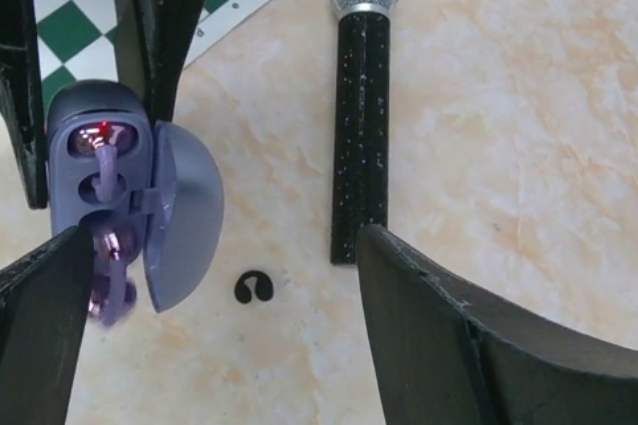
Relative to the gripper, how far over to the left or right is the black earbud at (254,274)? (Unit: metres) About 0.014 m right, I think.
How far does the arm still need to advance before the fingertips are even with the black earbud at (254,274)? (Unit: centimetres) About 11.3 cm.
